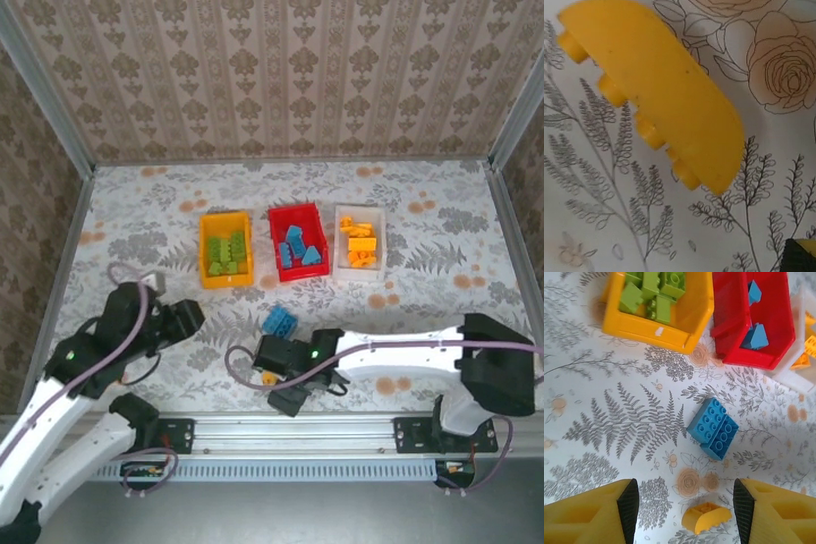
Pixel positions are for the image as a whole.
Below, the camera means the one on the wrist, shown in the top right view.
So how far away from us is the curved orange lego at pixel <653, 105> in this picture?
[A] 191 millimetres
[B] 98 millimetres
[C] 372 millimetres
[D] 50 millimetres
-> B
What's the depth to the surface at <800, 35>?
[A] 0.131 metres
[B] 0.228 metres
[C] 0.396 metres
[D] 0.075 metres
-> A
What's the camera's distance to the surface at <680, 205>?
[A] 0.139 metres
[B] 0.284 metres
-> A
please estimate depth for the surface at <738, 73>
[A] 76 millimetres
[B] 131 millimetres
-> B
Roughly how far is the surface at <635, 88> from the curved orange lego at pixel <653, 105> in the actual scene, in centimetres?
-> 0.6 centimetres
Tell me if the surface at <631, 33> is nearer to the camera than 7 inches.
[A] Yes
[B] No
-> A
